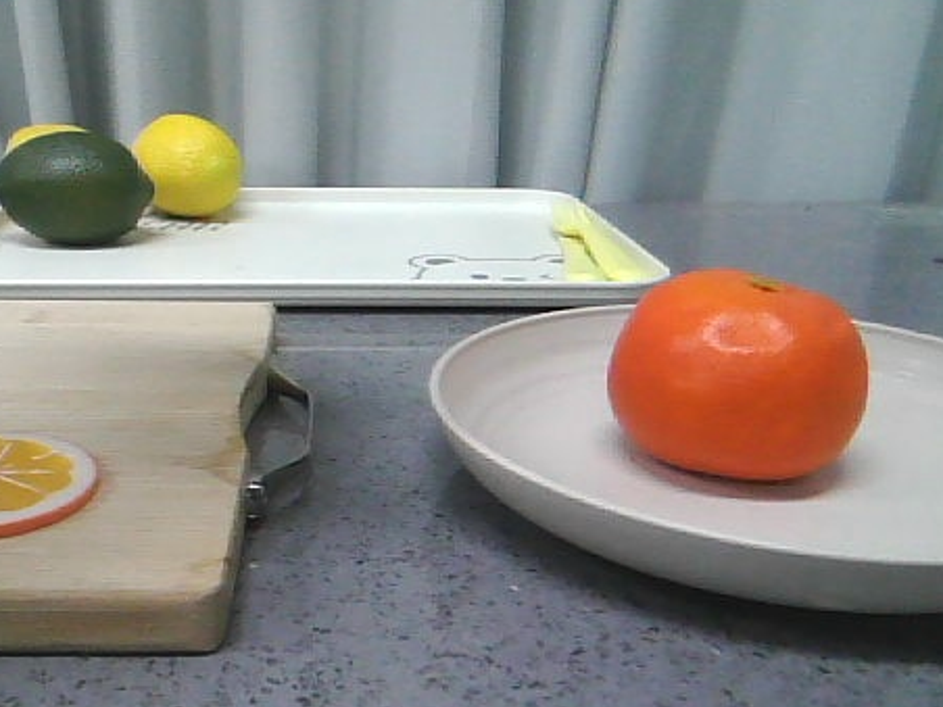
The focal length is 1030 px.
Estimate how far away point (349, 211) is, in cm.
71.4
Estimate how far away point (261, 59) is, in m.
0.721
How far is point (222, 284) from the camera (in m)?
0.480
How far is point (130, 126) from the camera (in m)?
0.751
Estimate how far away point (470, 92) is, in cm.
72.4
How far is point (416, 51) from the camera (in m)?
0.733
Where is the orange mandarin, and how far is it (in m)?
(722, 372), 0.280 m
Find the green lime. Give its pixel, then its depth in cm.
(67, 188), 57.3 cm
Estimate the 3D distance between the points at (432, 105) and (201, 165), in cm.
19.4
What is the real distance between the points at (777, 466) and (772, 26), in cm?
63.1
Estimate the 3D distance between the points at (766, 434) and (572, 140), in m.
0.518
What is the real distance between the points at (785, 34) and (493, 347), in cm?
57.1
